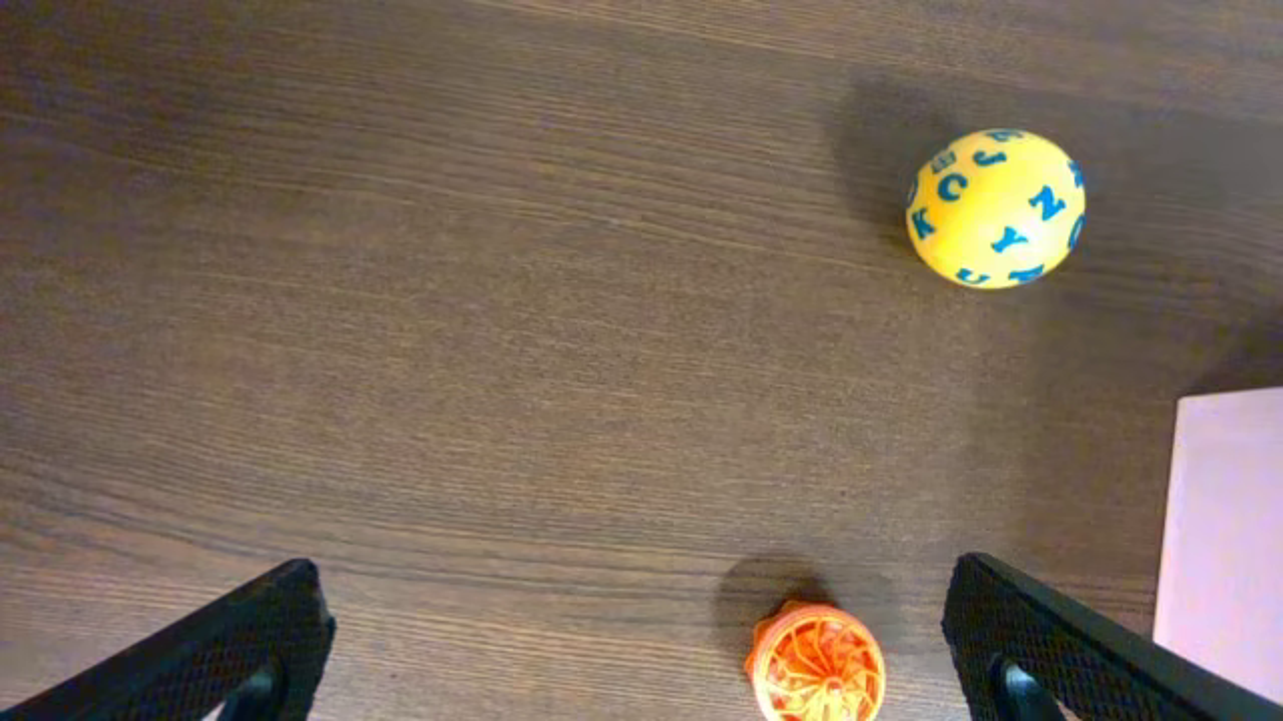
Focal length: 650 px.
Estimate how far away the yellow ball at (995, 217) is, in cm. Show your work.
True size ≈ 6.2 cm
Edge pixels: (995, 131), (995, 287)
Size in pixels = 287 - 131 = 156 px
Depth = focal length × true size / size in pixels = 650 × 6.2 / 156 = 25.8 cm
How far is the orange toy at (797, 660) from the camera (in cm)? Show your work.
True size ≈ 5.3 cm
Edge pixels: (746, 660), (883, 660)
Size in pixels = 883 - 746 = 137 px
Depth = focal length × true size / size in pixels = 650 × 5.3 / 137 = 25.1 cm
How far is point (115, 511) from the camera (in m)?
0.27
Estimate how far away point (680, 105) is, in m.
0.31
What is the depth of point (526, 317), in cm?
29.2
